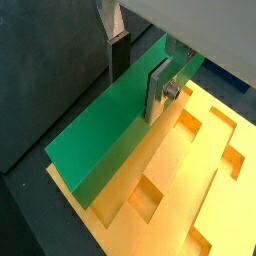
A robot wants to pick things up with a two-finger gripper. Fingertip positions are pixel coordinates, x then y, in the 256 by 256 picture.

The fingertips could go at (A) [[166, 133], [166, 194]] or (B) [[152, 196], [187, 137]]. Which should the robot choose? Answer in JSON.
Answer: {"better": "B", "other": "too_narrow"}

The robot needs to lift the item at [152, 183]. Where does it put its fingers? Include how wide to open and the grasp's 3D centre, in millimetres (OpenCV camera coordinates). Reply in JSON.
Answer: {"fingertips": [[150, 145], [185, 177]], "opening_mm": 56, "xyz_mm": [58, 33, 215]}

